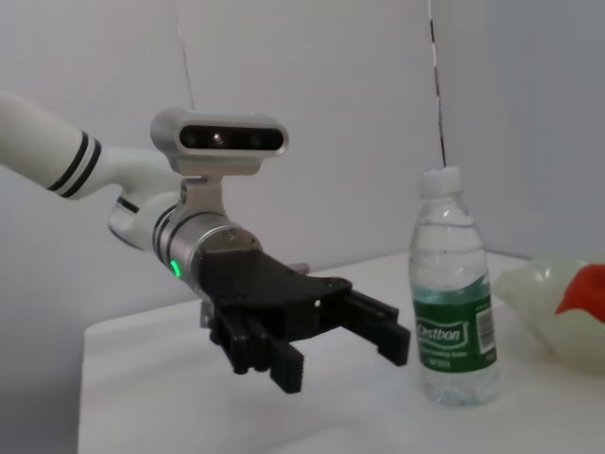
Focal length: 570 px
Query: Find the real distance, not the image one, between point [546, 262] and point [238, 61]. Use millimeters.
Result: 501 millimeters
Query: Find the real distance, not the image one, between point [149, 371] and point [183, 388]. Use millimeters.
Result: 71 millimeters
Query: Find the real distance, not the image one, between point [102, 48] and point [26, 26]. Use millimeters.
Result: 93 millimeters
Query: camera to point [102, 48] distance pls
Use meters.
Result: 0.767 meters
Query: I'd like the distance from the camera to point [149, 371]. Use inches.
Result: 23.3 inches
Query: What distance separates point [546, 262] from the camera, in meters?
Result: 0.584 meters
